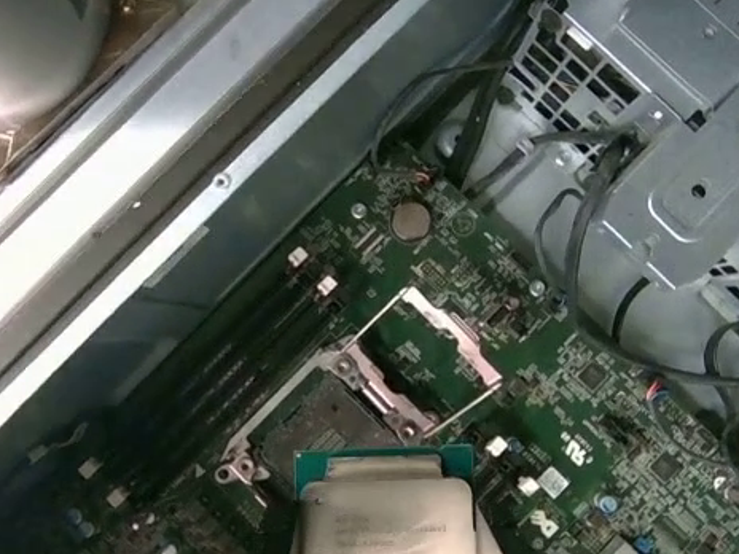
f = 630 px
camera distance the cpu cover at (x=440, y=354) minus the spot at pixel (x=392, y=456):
16.4 centimeters
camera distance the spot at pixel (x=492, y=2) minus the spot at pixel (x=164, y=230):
12.3 centimeters
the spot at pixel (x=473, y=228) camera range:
33.3 centimeters
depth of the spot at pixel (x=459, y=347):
32.5 centimeters
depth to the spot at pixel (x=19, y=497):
30.3 centimeters
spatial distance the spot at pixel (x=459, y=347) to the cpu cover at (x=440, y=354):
1.0 centimeters
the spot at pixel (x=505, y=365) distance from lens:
32.7 centimeters
